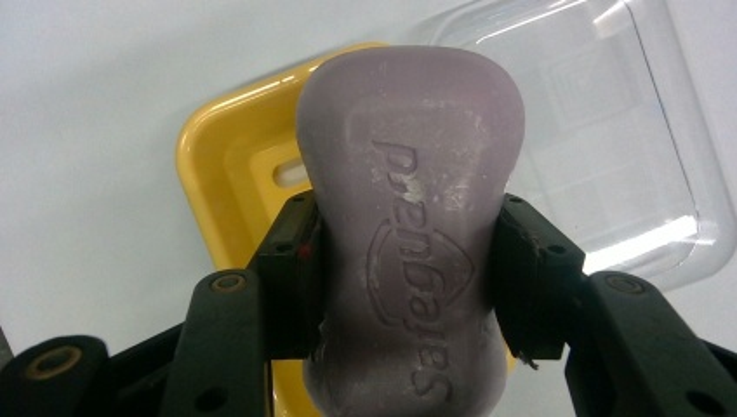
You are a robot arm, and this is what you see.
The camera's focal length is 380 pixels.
From the camera's viewpoint, is the yellow soap dish @ x=226, y=164 closer in than the point at x=346, y=82?
no
From the camera's viewpoint, is the point at x=357, y=106 closer in than the point at x=235, y=153?
yes
The yellow soap dish @ x=226, y=164 is how far from the point at x=117, y=186? No need to be exact. Don't use digits.
six centimetres
Check whether the distance from the camera to the point at x=117, y=186 is below 7.4 centimetres.
no
I want to know how far the point at x=277, y=190 is from the camera. No need to be exact. Don't use digits.
fifteen centimetres
Depth to the point at x=101, y=96, please. No need to be exact. Don't use digits.
sixteen centimetres
I'd like the distance from the camera to the point at x=673, y=134. No need to be exact. Don't use digits.
sixteen centimetres
